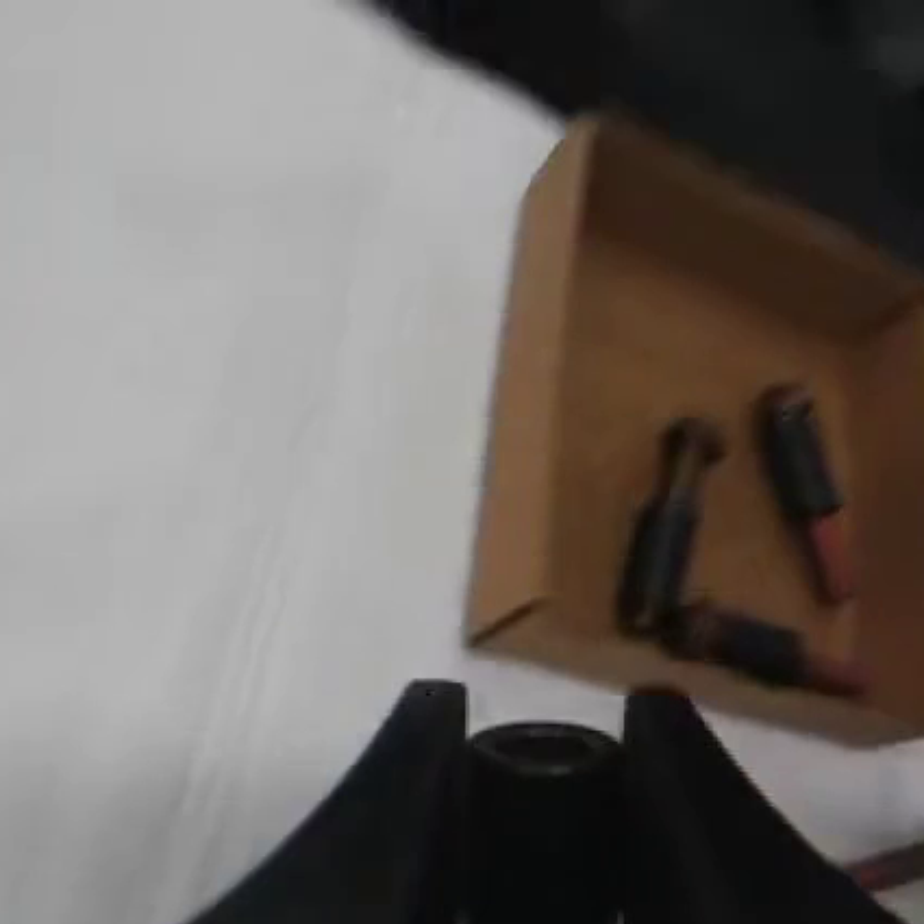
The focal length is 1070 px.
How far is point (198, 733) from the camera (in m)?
0.254
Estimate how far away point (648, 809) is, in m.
0.097
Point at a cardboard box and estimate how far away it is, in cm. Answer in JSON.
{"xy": [520, 390], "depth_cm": 30.1}
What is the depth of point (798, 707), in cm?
31.4
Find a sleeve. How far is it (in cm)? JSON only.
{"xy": [540, 870], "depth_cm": 10.4}
